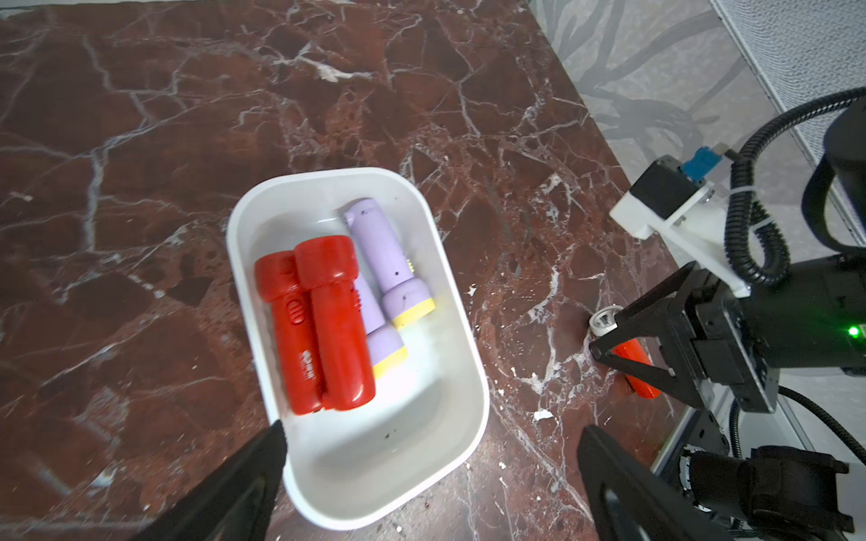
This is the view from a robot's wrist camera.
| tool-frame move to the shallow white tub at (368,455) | left by 5.6 cm, down by 17.3 cm and forward by 10.9 cm |
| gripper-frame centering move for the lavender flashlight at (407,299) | left by 2.2 cm and down by 6.0 cm |
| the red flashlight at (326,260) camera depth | 22.8 cm |
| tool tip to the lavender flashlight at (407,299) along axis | 17.2 cm |
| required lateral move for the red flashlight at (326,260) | left |
